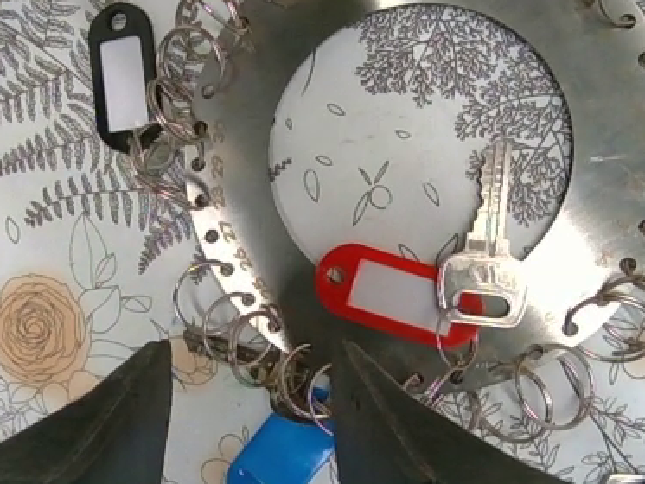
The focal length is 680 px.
**From the blue-tagged key at 286,452, is the gripper toward the right or left edge of the image?**
Left.

**To line up with the red-tagged key at 376,287, should the gripper head left or head right?**
Right.

**Say the robot moves its gripper 0.07 m forward in the direction it's pointing. Would the fingertips end up past where they'd be level with the red-tagged key at 376,287? True or false?**
True.

**Assuming the red-tagged key at 376,287 stays put, should the blue-tagged key at 286,452 be carried down or up in the picture to reach it?**
Up.

